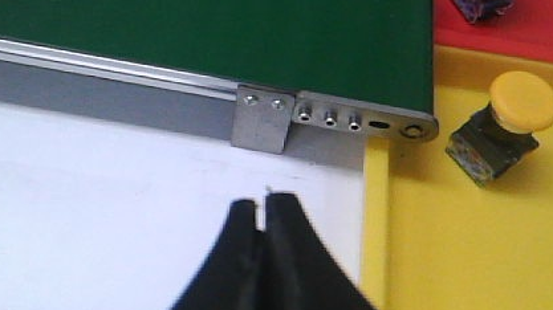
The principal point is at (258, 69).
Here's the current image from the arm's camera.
hey, could you tell me where the yellow-capped button is compared to the gripper's fingertips? i'd like x, y, z in centimetres, with the camera's axes being x forward, y left, z up.
(24.4, -14.2, 1.4)
